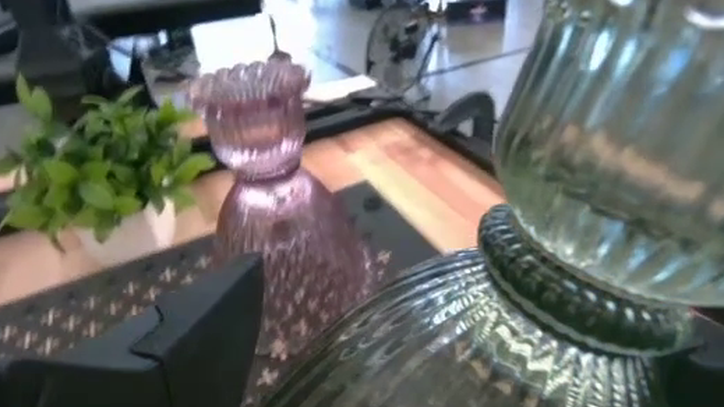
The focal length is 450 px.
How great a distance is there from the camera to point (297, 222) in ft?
0.525

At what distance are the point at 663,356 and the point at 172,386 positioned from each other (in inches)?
2.68

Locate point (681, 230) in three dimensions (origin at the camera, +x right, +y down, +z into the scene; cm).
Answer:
(4.0, 0.3, 5.7)

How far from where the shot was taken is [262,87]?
0.460 feet

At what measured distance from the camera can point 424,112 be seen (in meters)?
0.591

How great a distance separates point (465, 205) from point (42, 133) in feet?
1.209

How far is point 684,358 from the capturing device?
0.062m

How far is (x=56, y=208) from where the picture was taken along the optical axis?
0.320 m

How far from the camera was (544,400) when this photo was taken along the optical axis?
0.064 metres

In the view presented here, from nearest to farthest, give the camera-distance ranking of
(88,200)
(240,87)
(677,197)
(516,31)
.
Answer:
(677,197), (240,87), (88,200), (516,31)

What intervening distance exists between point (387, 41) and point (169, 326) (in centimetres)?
269.4

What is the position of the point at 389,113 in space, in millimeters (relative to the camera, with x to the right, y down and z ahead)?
(38, -123, 619)

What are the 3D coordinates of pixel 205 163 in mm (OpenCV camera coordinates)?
(-129, -33, 370)

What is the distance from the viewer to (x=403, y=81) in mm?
2694

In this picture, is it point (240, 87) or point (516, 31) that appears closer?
point (240, 87)

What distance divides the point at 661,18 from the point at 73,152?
1.231ft

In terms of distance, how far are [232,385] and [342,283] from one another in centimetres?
9.1

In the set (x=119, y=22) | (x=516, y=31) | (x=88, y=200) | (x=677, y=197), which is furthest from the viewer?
(x=516, y=31)

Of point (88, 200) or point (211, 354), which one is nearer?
point (211, 354)

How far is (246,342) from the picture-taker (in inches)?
3.50

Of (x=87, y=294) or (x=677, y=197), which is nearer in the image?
(x=677, y=197)

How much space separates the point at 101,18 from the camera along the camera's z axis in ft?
2.494

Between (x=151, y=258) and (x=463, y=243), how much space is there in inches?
10.72
